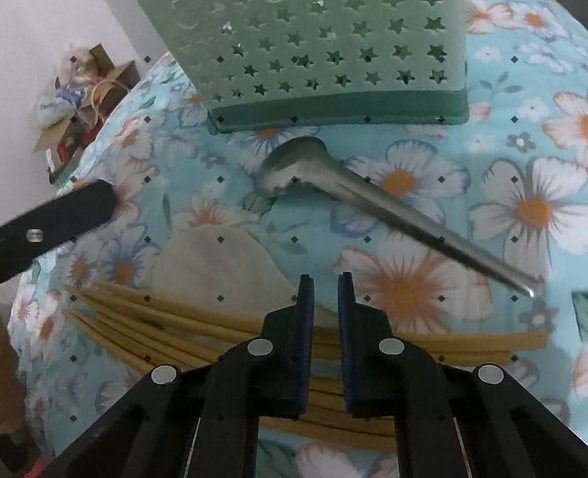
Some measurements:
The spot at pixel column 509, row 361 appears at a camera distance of 9.1 cm.
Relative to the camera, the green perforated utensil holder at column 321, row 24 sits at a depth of 13.8 cm.
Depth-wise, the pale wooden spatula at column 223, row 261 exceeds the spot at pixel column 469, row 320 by 5.1 cm.
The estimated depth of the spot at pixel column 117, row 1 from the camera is 82.8 cm.
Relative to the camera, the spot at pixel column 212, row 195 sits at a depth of 18.9 cm.
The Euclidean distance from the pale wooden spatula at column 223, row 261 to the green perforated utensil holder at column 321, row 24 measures 13.1 cm.
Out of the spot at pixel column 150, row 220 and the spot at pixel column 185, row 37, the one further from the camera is the spot at pixel column 150, row 220.
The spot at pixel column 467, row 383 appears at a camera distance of 6.5 cm.
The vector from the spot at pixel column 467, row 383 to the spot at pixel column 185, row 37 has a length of 21.6 cm.
